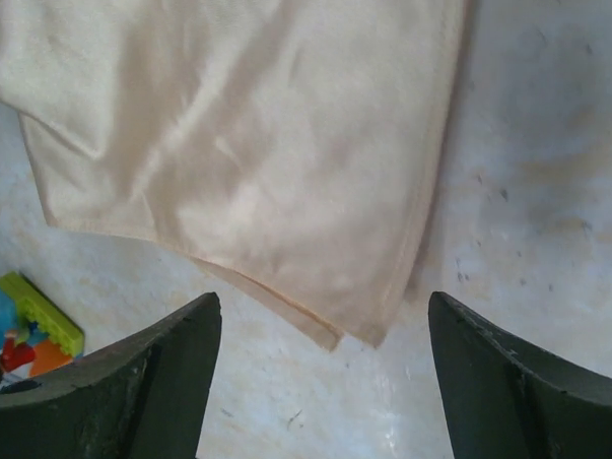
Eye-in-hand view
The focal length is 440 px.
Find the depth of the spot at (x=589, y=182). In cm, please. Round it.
14 centimetres.
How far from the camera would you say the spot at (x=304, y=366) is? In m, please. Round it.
0.26 metres.
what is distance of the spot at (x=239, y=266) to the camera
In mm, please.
254 millimetres.
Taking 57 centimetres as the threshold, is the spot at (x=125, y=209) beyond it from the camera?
No.
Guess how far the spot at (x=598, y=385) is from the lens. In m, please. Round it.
0.07 metres.
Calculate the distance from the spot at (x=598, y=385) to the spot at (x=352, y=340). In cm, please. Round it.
17 centimetres.
